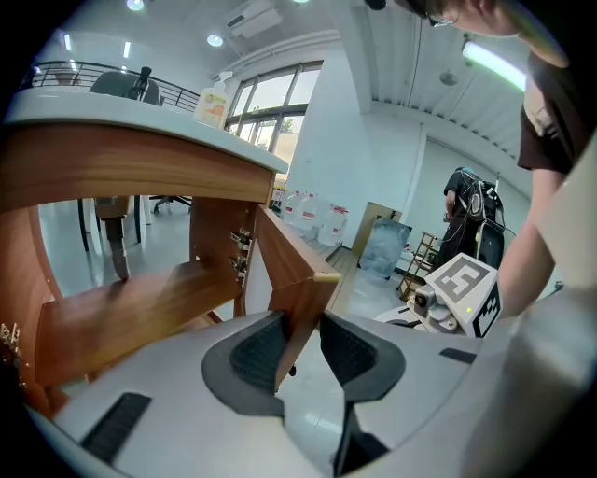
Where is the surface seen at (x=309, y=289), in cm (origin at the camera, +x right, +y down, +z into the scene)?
(0.5, 3.3, 8.9)

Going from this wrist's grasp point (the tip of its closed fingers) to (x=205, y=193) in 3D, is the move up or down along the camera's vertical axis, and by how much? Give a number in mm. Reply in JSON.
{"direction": "up", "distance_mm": 123}

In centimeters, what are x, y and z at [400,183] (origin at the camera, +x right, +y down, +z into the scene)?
(169.5, -95.5, 201.1)

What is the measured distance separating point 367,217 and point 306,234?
122.4 centimetres

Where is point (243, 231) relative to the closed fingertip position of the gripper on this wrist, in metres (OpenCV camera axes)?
(-0.157, -0.076, 0.245)

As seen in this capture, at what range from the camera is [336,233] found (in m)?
1.974

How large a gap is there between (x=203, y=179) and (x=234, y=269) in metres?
0.281

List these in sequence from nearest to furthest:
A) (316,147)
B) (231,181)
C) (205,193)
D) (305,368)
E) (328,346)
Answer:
(328,346) → (205,193) → (231,181) → (305,368) → (316,147)

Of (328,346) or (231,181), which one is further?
(231,181)

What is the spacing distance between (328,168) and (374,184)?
0.900 meters

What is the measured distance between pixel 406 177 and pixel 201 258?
2.855 meters

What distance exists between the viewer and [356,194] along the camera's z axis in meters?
2.363

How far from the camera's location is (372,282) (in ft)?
5.230

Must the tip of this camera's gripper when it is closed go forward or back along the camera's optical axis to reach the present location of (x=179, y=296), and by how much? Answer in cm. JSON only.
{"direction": "forward", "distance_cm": 17.1}

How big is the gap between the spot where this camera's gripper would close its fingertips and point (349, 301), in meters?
1.113

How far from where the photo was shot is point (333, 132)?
234.5 centimetres

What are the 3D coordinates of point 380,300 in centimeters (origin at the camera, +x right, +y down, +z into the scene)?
(80.4, 61.6, 125.7)

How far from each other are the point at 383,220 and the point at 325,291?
2.062 m

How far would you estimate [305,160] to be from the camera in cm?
268.1

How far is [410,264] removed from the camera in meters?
1.486

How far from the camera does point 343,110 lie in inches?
85.59

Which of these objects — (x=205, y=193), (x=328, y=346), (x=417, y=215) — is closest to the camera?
(x=328, y=346)

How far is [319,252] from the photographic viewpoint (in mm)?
1596

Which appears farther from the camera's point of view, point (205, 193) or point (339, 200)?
point (339, 200)

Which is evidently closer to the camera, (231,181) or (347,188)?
(231,181)

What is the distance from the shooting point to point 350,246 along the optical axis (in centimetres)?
251.4

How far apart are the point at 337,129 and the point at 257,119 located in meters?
2.648
